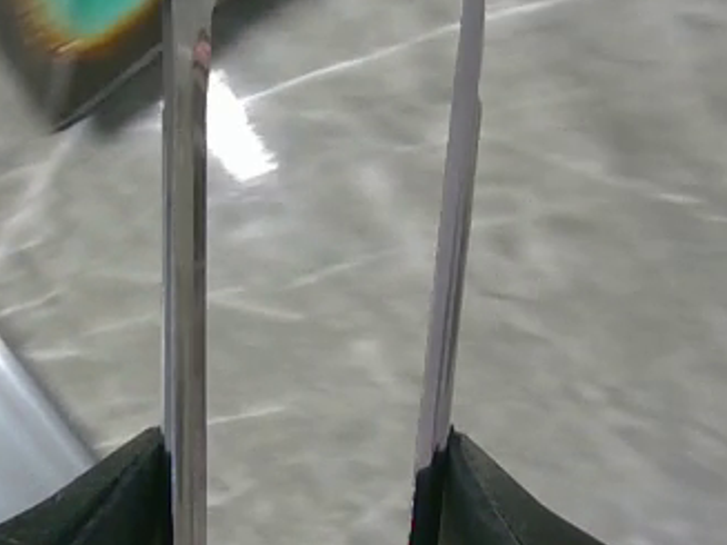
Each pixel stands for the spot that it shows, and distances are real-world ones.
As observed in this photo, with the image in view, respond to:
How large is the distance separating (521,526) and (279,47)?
0.285 metres

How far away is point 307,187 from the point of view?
0.357 m

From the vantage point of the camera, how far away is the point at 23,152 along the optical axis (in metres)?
0.378

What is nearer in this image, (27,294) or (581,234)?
(581,234)

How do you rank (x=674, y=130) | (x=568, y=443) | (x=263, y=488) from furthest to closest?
1. (x=263, y=488)
2. (x=568, y=443)
3. (x=674, y=130)

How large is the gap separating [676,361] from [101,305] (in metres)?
0.241

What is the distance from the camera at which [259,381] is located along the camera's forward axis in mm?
372

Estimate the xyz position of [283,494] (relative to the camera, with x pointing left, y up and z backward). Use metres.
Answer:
(0.035, -0.098, -0.377)

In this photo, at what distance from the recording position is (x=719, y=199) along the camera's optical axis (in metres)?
0.329

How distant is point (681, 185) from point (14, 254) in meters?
0.280

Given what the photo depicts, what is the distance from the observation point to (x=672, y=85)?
0.328 m

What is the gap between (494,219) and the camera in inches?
13.59

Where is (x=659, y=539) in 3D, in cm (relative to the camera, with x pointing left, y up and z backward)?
(-11.9, -10.8, -34.9)

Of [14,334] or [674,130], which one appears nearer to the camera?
[674,130]

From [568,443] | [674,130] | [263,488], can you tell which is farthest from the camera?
[263,488]

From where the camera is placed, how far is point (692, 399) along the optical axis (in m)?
0.340

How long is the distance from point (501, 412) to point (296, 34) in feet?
0.561

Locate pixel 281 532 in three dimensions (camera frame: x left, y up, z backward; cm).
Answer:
(3.6, -11.5, -37.9)

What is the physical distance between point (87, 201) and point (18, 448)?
4.82 inches

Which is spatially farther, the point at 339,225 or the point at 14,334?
the point at 14,334

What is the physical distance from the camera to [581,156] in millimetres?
337

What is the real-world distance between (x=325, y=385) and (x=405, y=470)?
0.161 ft

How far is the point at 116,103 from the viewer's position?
367 mm
